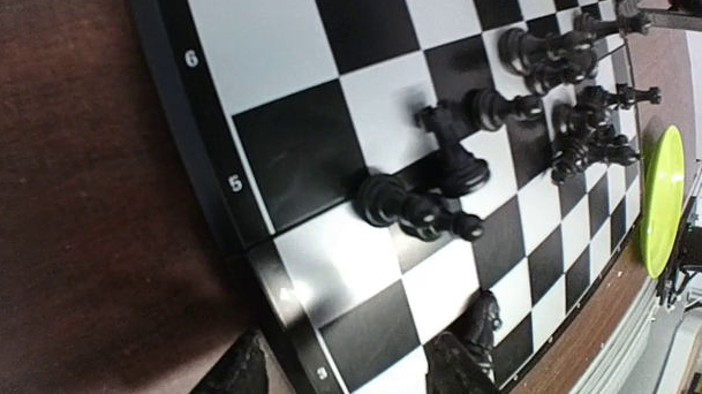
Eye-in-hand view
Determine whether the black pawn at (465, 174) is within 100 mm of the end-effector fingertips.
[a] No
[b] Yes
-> [b]
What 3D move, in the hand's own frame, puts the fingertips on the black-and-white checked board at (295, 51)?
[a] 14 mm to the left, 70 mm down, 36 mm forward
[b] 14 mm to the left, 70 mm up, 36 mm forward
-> [b]
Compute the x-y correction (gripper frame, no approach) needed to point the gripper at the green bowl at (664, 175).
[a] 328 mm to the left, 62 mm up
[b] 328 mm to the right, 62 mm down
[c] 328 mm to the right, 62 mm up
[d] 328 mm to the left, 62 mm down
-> [b]
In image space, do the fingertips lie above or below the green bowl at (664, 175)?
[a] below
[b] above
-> [a]
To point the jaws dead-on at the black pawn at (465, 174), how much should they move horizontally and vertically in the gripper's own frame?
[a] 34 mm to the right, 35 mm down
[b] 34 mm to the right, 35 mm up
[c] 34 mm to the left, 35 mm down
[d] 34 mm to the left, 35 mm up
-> [b]
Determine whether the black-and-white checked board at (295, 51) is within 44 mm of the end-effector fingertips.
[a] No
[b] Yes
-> [a]
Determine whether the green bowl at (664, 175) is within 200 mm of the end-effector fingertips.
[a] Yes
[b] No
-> [b]
